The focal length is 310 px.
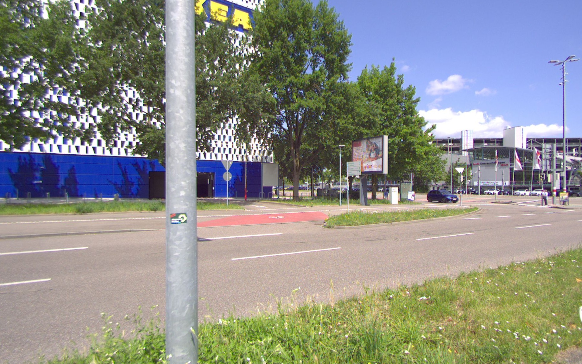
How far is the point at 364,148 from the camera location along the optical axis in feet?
83.2

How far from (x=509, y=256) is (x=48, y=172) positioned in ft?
120

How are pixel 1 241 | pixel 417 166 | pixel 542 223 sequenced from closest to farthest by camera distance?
pixel 1 241, pixel 542 223, pixel 417 166

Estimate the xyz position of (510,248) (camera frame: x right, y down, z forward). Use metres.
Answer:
(5.35, 1.55, 7.56)

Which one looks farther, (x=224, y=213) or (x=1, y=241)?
(x=224, y=213)

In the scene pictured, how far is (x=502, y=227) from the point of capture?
11.9m

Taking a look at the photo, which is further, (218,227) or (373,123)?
(373,123)

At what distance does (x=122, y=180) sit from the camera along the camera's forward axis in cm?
3344

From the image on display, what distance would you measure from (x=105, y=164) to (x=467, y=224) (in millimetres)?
33354

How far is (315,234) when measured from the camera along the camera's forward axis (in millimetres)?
10228

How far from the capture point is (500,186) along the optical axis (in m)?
77.9

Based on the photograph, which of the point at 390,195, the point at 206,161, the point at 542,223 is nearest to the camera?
the point at 542,223

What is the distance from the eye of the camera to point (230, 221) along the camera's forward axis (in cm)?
1442

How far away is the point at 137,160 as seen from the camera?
3429cm

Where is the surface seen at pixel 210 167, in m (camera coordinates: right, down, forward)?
(-10.01, -1.74, 38.84)

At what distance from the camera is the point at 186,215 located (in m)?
15.7

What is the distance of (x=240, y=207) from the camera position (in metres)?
20.4

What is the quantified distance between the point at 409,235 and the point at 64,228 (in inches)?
475

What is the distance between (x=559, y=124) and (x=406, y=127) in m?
14.8

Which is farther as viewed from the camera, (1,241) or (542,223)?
(542,223)

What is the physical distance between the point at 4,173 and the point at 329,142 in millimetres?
29442

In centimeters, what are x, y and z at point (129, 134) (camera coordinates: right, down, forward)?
(-1745, -488, 3378)

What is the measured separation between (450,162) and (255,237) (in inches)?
2777
